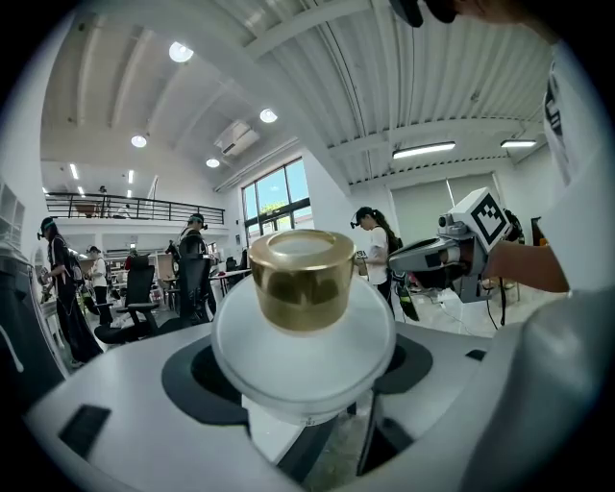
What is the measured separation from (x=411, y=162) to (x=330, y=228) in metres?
2.597

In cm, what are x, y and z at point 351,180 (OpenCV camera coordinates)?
(116.5, -165.1, 333.6)

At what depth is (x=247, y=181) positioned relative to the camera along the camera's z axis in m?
5.241

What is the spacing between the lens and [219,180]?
542.8 centimetres

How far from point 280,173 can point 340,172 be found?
3050 millimetres

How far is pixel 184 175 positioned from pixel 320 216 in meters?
5.242

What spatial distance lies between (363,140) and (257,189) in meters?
4.541

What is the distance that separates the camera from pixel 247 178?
512.7cm

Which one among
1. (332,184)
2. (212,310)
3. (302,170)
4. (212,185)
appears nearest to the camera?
(212,310)

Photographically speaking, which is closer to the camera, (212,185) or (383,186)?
(383,186)

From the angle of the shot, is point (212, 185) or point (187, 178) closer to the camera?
point (187, 178)

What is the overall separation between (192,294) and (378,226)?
160.3 centimetres

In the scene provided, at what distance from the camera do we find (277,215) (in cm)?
500.0

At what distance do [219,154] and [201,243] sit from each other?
5550 mm

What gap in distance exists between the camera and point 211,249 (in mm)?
5471

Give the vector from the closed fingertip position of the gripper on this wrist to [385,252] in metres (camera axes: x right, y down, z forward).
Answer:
(0.687, -0.001, 1.032)

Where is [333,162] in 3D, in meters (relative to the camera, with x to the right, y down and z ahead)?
(0.488, -1.385, 2.183)

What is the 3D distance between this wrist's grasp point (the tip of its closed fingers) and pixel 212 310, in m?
1.261

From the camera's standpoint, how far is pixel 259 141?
4.208 meters

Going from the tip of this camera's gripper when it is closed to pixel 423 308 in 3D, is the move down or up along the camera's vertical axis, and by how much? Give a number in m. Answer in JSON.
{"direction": "down", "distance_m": 0.899}

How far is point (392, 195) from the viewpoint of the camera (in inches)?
128.90

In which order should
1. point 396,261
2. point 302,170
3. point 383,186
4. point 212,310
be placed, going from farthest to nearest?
point 302,170 > point 383,186 > point 212,310 > point 396,261

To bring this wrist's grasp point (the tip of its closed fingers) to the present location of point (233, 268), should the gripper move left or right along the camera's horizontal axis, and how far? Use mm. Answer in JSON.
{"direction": "left", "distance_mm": 2551}

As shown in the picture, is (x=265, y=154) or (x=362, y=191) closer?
(x=362, y=191)

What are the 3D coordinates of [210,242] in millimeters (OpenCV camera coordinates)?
(-3917, -146, 5445)

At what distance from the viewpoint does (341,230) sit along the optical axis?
3781 millimetres

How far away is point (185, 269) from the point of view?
71.2 centimetres
